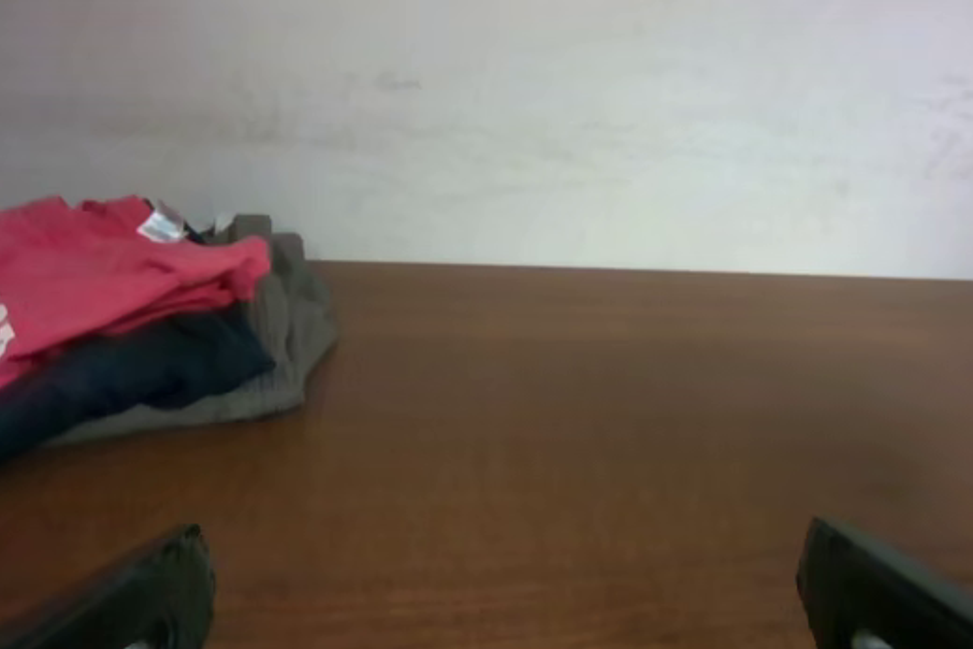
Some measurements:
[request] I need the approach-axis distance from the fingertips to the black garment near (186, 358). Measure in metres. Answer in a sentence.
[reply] The approach depth from the fingertips to the black garment near (186, 358) is about 0.237 metres.
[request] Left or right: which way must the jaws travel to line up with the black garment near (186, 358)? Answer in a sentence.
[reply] To bring the tool in line with the black garment near (186, 358), nudge it left.
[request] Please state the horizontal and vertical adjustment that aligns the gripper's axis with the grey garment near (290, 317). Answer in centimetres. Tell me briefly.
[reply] It's 16.3 centimetres left and 11.1 centimetres down.
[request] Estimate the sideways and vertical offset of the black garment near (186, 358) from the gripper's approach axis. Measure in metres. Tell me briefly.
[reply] The gripper should go 0.187 metres left and 0.092 metres down.
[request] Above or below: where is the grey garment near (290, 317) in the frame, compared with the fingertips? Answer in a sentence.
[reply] In the frame, the grey garment near (290, 317) is above the fingertips.
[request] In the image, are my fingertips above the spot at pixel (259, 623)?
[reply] Yes.
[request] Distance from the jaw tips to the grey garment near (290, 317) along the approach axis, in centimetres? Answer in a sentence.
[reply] In the pointing direction, the distance still to close between the jaws and the grey garment near (290, 317) is 33.9 centimetres.
